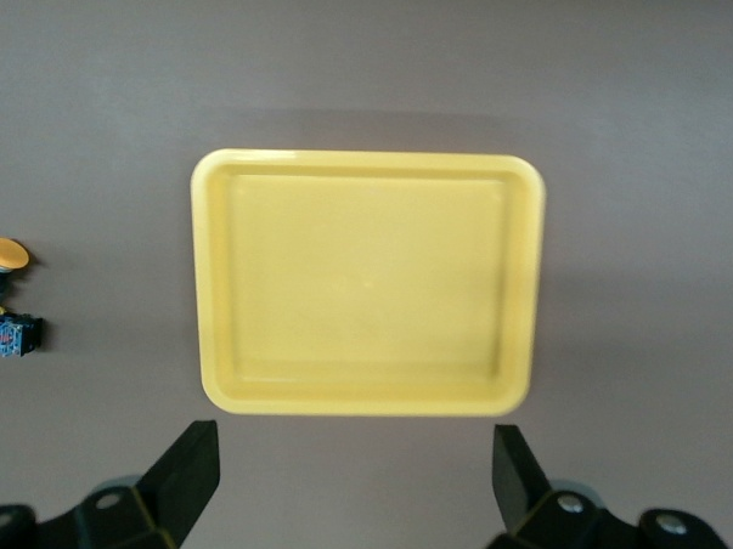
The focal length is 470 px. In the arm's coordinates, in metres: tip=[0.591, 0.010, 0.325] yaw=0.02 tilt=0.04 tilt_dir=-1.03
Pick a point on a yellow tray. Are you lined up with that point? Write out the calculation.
Yellow tray: at (368, 279)
Where the gripper would land: (372, 276)
Gap right in the picture ≈ -0.004 m
Gap up in the picture ≈ -0.004 m
Picture right, in the arm's axes = (cos(yaw), sin(yaw)) = (cos(0.02), sin(0.02)) = (1.000, 0.020)
Picture up, in the arm's axes = (-sin(yaw), cos(yaw)) = (-0.020, 1.000)
Move = gap right · picture right + gap up · picture up = -0.004 · (1.000, 0.020) + (-0.004) · (-0.020, 1.000) = (-0.004, -0.004) m
Target = tip + move = (0.591, 0.010) + (-0.004, -0.004) = (0.587, 0.006) m
Length of the move = √((-0.004)² + (-0.004)²) = 0.006 m
Lined up (within 0.02 m)? 0.006 < 0.02, so yes
